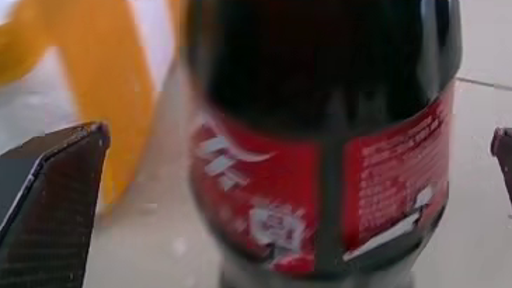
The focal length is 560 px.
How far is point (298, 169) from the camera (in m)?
0.098
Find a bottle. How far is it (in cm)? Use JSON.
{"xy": [334, 145], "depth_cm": 9.4}
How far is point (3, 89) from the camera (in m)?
0.134
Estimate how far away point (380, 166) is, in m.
0.098
